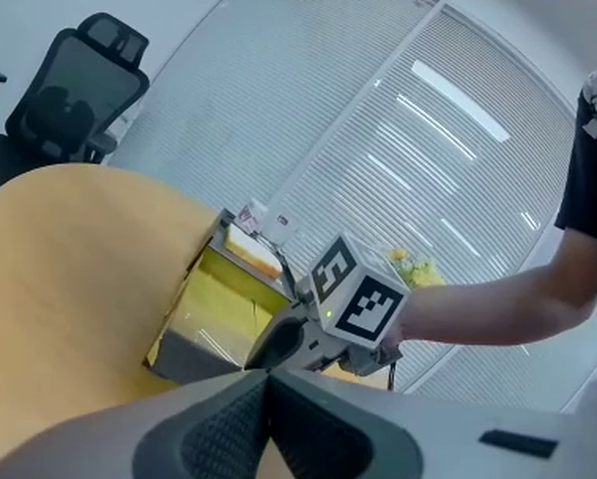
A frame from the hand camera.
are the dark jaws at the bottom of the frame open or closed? they look closed
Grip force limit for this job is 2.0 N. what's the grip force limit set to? The grip force limit is 2.0 N.
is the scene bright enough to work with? yes, brightly lit
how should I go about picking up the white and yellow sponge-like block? gently, so it isn't squashed
I'd like to know which is nearer the camera: the spot at pixel (262, 415) or the box at (213, 312). Reply in plain English. Between the spot at pixel (262, 415) and the box at (213, 312), the one that comes first in depth is the spot at pixel (262, 415).
